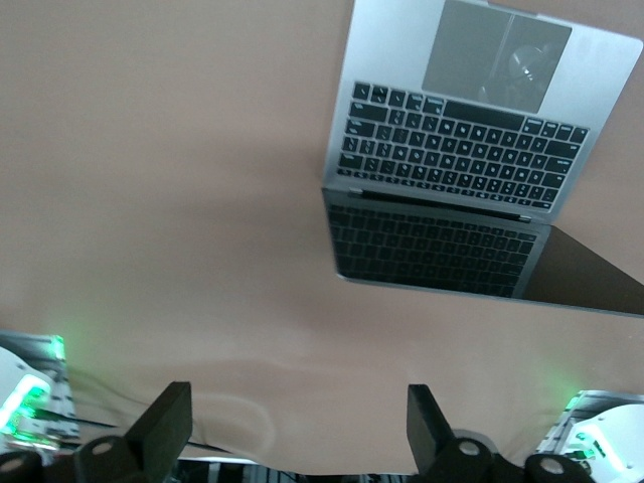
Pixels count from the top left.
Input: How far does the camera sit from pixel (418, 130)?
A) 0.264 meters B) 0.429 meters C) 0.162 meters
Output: B) 0.429 meters
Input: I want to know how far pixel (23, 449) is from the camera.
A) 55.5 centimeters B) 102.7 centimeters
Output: A) 55.5 centimeters
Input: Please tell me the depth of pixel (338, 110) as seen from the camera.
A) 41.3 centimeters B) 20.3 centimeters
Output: A) 41.3 centimeters
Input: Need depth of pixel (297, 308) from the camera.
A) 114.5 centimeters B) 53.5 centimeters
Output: B) 53.5 centimeters
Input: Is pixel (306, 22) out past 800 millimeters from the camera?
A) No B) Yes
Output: A) No
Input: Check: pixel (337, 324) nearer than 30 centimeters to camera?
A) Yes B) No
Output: B) No
